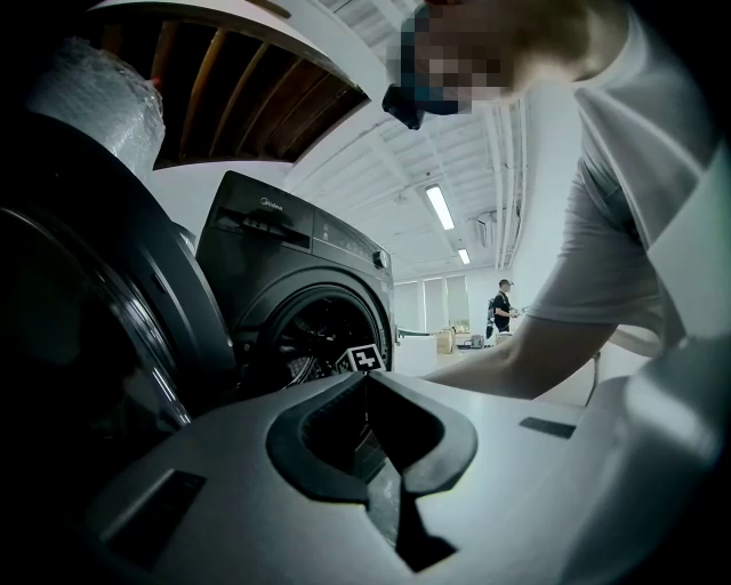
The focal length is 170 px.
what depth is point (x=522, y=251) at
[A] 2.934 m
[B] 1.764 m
[A] 2.934 m
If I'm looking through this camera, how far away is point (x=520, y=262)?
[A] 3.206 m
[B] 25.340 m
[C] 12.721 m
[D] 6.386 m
[A] 3.206 m
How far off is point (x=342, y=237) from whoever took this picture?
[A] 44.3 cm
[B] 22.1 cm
[A] 44.3 cm
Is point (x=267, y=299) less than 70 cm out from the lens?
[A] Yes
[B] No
[A] Yes
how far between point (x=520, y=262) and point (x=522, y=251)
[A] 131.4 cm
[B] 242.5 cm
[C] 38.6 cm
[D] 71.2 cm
[C] 38.6 cm
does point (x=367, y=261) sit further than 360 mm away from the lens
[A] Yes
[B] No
[A] Yes
